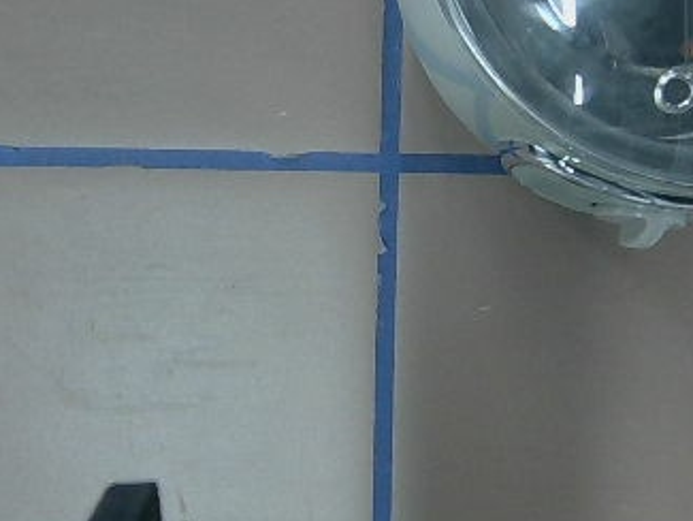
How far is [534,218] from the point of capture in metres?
0.505

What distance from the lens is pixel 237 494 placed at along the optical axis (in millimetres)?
522

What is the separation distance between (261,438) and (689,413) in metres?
0.223

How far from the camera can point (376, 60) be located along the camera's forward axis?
1.646ft

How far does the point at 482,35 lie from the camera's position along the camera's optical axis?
14.41 inches

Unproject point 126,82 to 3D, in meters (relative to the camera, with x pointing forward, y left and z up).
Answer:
(0.507, 0.110, 0.089)

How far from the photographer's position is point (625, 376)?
20.08 inches

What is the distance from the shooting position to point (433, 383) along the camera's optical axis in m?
0.514

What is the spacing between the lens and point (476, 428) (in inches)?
20.27

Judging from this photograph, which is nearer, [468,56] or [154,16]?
[468,56]

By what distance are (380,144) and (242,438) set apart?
6.61 inches

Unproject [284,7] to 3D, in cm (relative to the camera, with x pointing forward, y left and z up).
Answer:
(50.1, 3.1, 12.6)

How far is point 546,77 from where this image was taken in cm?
36.9

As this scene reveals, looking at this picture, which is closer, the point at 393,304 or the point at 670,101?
the point at 670,101

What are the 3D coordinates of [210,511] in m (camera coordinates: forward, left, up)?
(0.523, 0.071, -0.131)

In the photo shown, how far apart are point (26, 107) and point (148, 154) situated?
0.065 meters

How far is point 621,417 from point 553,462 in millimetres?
42

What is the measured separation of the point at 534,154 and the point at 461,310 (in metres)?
0.136

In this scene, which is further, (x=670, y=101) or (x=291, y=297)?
(x=291, y=297)

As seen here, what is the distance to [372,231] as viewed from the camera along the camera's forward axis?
509 mm

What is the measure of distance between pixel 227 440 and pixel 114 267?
10.6 centimetres
